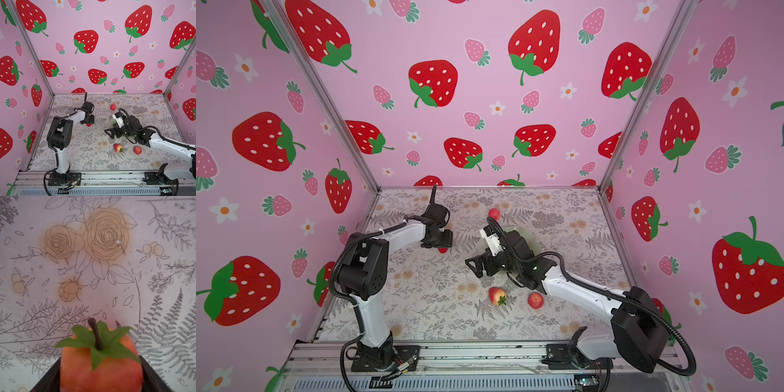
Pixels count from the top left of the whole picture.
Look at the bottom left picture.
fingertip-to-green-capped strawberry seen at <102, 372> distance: 0.035 metres.
